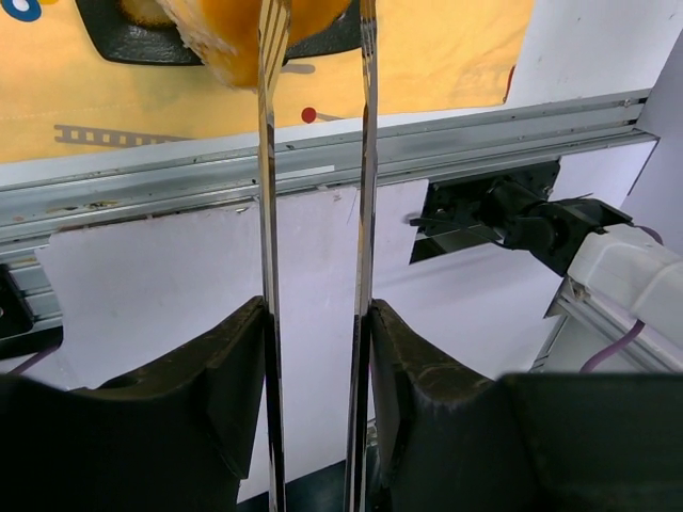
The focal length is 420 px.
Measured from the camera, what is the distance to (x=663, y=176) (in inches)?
23.94

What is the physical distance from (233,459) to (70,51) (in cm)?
29.3

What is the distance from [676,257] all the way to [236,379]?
41.0cm

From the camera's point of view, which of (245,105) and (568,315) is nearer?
(245,105)

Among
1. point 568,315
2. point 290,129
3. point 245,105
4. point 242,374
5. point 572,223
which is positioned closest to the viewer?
point 242,374

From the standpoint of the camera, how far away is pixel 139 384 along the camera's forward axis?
7.3 cm

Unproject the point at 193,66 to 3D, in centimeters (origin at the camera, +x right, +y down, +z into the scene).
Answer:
(-10.2, -14.1, 30.4)

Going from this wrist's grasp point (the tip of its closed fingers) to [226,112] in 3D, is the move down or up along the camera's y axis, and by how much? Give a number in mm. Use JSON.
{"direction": "up", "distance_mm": 135}

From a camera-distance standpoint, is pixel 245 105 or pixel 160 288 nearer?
pixel 245 105

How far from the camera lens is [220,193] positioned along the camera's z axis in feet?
1.239

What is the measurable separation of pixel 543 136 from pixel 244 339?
526 mm

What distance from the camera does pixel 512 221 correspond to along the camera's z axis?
1.528 ft

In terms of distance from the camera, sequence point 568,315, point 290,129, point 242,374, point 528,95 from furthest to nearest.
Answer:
point 568,315 > point 528,95 > point 290,129 > point 242,374

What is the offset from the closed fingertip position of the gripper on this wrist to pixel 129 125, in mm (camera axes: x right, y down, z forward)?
(-147, -117, 161)

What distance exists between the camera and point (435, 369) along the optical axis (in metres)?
0.082

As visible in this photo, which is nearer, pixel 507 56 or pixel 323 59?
pixel 323 59

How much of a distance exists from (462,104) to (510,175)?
0.136 m

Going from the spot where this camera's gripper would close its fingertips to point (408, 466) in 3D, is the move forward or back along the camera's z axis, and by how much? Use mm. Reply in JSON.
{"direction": "back", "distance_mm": 90}

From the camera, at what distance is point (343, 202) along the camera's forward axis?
435 millimetres

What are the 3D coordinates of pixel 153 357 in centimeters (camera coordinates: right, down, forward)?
(-19.8, 10.7, 45.7)

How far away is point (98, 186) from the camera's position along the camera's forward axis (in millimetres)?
329

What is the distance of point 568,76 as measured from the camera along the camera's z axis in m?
0.465

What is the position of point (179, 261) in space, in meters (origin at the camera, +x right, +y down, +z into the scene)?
(-0.146, 0.002, 0.397)

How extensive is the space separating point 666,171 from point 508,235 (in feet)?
1.095

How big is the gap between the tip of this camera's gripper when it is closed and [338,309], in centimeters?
39.4

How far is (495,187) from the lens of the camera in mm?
503

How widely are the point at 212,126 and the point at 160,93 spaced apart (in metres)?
0.046
